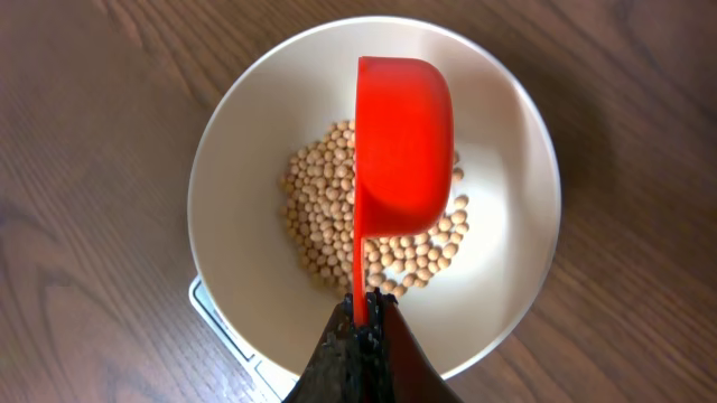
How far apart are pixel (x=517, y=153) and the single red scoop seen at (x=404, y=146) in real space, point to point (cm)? 8.7 centimetres
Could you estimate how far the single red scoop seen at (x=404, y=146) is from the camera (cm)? 9.7 centimetres
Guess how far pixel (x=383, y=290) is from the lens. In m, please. 0.213 metres
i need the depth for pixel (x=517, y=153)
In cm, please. 16.1 centimetres
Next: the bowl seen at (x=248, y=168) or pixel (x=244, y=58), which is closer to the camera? the bowl seen at (x=248, y=168)
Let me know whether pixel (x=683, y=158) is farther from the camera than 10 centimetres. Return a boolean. true
